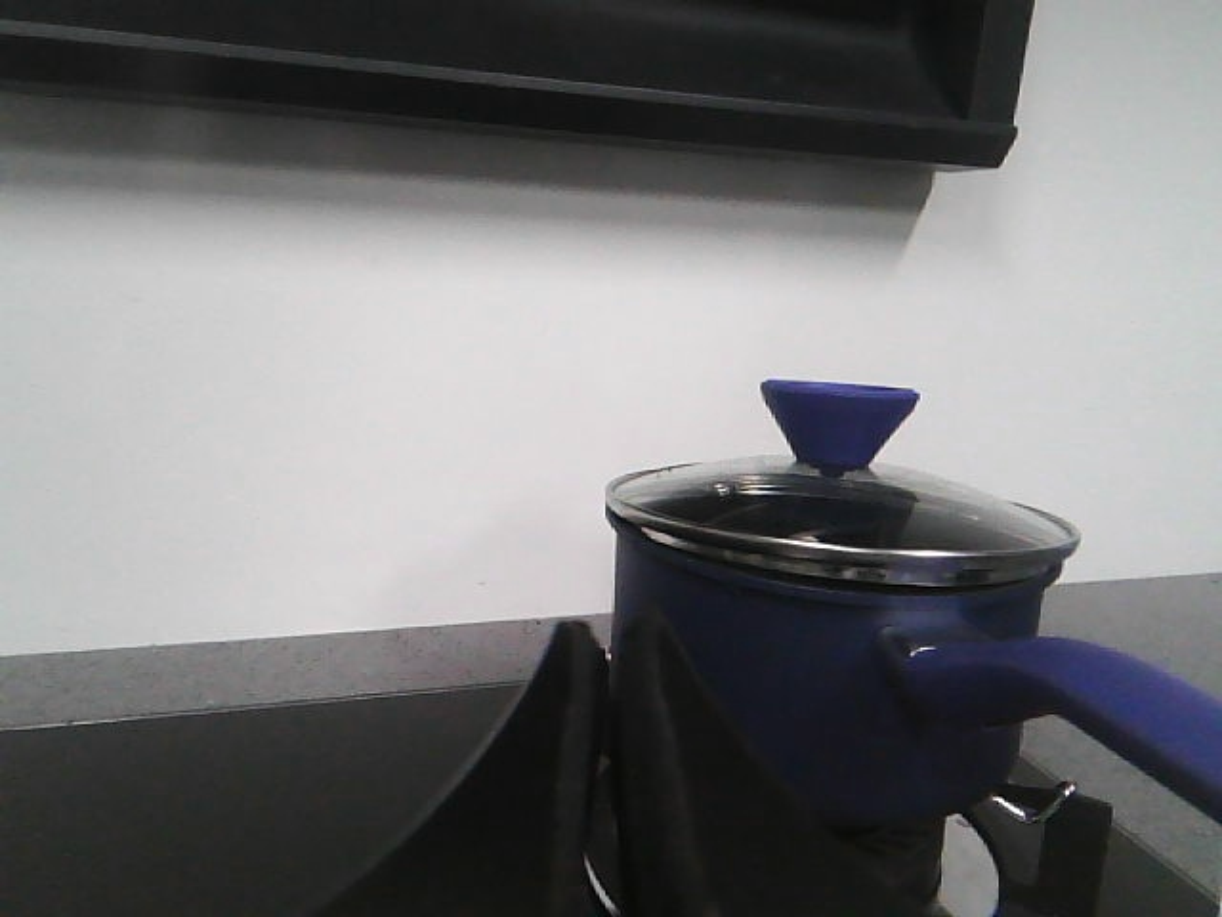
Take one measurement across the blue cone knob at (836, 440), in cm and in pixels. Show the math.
Actual size ~ 3.5 cm
Opposite edges: (835, 475), (840, 383)
Apparent size = sqrt((840 - 835)**2 + (475 - 383)**2) = 92 px
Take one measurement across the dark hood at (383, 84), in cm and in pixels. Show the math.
Actual size ~ 52.2 cm
Opposite edges: (39, 84), (1020, 84)
Apparent size = 1020 - 39 = 981 px
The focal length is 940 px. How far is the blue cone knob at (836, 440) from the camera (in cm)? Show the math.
Distance = focal length * actual size / apparent size = 940 * 3.5 / 92 = 35.8 cm
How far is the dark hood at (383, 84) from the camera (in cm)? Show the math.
Distance = focal length * actual size / apparent size = 940 * 52.2 / 981 = 50.0 cm
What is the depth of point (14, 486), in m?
0.515
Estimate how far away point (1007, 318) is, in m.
0.675
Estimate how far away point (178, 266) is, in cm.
51.8
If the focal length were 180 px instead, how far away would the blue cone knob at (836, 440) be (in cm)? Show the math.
Distance = focal length * actual size / apparent size = 180 * 3.5 / 92 = 6.8 cm
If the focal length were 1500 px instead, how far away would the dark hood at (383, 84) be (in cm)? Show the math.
Distance = focal length * actual size / apparent size = 1500 * 52.2 / 981 = 79.8 cm
